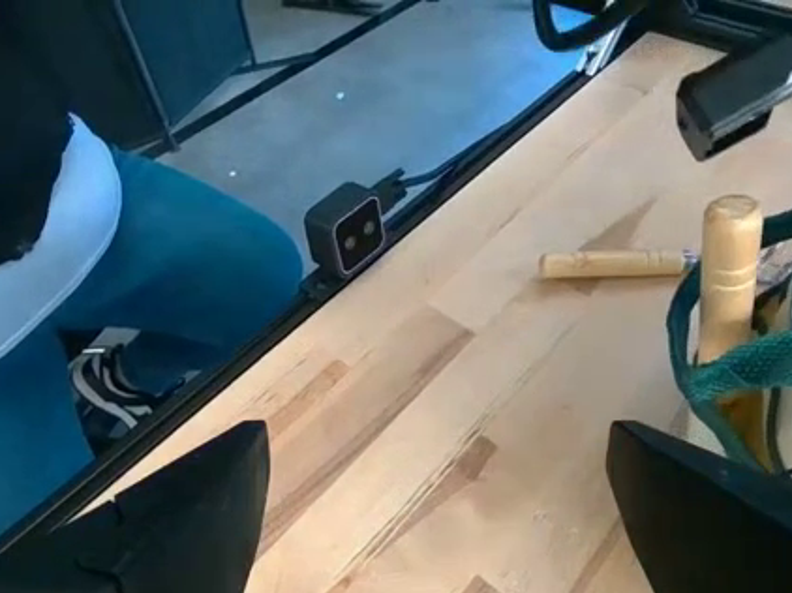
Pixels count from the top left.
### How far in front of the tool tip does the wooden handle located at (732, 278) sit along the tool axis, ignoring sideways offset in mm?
73

